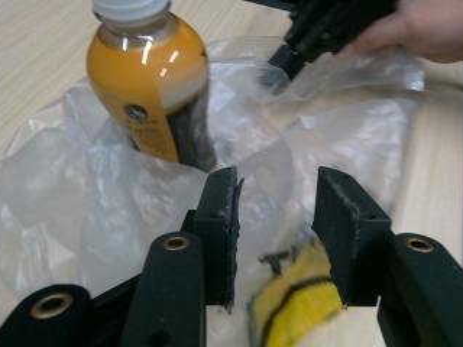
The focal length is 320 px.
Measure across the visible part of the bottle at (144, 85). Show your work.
Actual span ≈ 5.4 cm
Endpoints: (93, 90), (207, 81)
Span in pixels = sqrt((207 - 93)^2 + (90 - 81)^2) = 114 px
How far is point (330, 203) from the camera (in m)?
0.094
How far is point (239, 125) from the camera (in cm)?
28.6
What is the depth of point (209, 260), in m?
0.076
